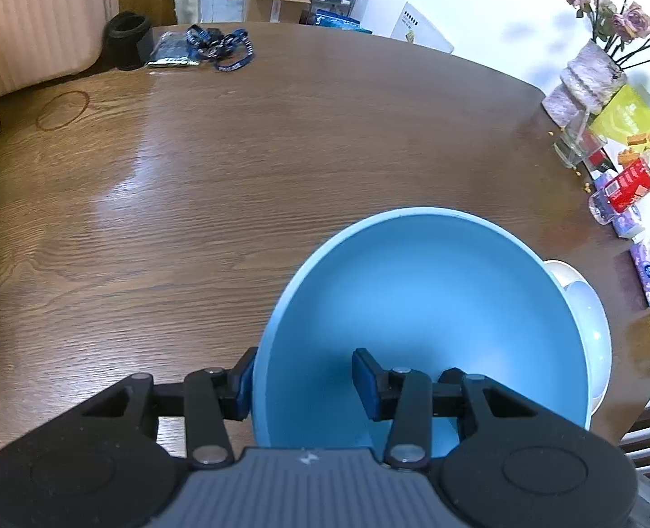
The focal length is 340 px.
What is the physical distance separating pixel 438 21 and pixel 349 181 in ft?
3.894

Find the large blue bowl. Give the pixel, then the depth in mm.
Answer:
(424,324), 163 mm

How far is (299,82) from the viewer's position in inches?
15.53

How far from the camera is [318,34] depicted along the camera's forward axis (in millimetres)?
470

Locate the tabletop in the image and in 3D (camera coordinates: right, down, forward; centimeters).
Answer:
(221, 189), at (-9.5, -7.0, 29.6)

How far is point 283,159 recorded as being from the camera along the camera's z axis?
1.084 feet

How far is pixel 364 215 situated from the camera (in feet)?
1.069

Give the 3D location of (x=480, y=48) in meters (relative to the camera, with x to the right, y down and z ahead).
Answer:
(0.534, -0.732, 0.884)

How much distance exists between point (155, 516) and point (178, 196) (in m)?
0.284

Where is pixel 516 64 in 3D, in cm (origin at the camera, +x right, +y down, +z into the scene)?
(58.8, -60.8, 76.9)

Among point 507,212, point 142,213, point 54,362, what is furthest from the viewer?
point 507,212

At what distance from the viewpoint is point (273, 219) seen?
0.296m

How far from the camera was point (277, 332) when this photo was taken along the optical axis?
4.04 inches

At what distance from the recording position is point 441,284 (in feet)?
0.509

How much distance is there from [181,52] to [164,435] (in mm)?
448

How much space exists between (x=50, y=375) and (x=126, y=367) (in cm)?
7.1

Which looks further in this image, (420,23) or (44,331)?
(420,23)

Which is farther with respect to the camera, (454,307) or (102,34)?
(102,34)

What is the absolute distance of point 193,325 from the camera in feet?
0.786
